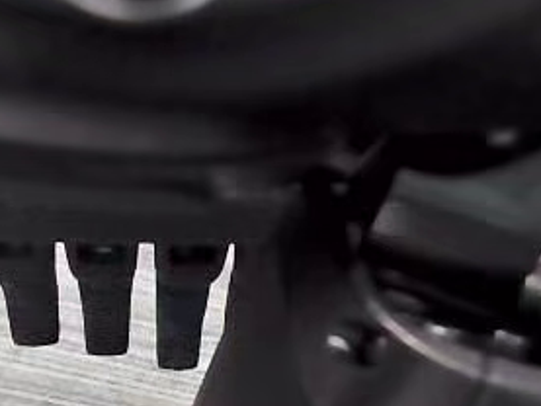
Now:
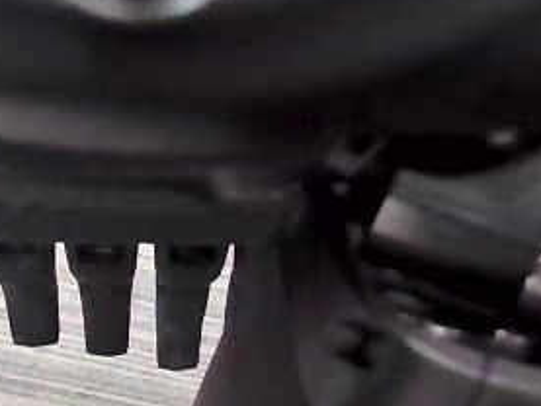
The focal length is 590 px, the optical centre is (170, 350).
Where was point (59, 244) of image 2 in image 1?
on the gripper
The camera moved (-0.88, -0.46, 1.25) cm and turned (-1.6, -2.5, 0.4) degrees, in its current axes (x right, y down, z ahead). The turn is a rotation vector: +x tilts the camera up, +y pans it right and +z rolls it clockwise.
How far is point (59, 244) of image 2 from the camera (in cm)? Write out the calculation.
Same point in image 1: it moves with the camera, so can't triangulate
Depth ≈ 6.2 cm
